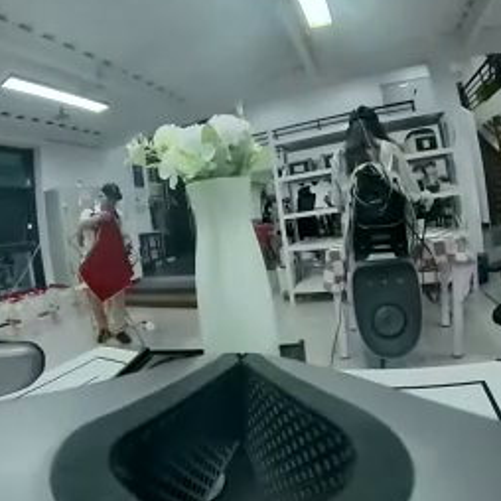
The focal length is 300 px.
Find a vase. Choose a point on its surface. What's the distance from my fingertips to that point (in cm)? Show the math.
Where the fingertips would meet: pixel (228, 354), depth ~ 10.7 cm
Vase: pixel (233, 286), depth ~ 30.9 cm
Forward = object depth - fingertip depth = 30.9 - 10.7 = 20.2 cm
Right of the fingertips ~ -0.7 cm
Down from the fingertips ~ 2.4 cm
Total distance = sqrt(forward**2 + right**2 + down**2) = sqrt(20.2**2 + (-0.7)**2 + 2.4**2) = 20.4 cm
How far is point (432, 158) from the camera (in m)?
2.95
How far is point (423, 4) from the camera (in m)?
2.39
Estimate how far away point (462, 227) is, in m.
2.89
